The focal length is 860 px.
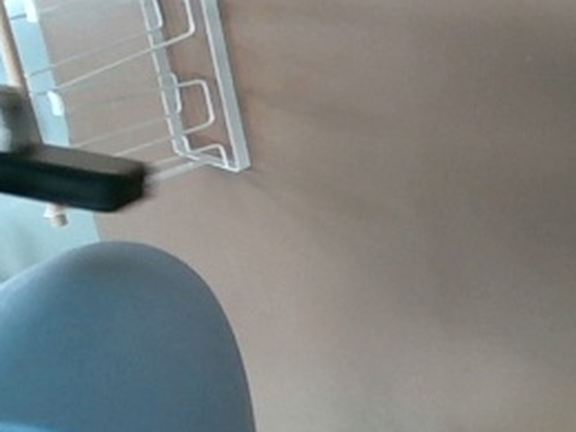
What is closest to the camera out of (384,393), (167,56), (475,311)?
(475,311)

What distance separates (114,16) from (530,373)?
24.65 inches

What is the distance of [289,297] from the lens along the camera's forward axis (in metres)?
0.856

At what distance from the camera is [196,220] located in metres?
0.987

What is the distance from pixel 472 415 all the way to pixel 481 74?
0.278m

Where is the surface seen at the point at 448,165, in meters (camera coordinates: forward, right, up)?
(0.581, 0.110, 0.035)

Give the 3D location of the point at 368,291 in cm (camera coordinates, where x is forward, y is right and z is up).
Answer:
(72.4, 6.9, -6.3)

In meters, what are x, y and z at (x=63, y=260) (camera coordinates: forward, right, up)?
(0.189, -0.049, -0.010)

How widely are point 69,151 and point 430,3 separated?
1.214 feet

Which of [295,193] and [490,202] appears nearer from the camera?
[490,202]

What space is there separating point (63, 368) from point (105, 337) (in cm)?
1.5

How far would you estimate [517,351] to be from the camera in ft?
1.935

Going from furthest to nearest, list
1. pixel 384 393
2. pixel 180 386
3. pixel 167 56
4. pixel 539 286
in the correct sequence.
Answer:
pixel 167 56 → pixel 384 393 → pixel 539 286 → pixel 180 386

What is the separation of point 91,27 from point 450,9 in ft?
2.036

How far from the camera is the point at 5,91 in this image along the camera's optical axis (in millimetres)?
214

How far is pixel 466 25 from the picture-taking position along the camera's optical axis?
52.1cm

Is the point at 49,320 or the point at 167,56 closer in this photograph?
the point at 49,320

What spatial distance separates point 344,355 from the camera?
80.1 cm

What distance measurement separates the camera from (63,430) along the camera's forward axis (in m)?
0.117

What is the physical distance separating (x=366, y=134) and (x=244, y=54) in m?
0.171

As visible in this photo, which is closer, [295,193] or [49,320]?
[49,320]

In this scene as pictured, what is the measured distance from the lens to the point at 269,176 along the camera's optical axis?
2.642ft

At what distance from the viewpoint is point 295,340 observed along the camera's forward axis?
2.880ft
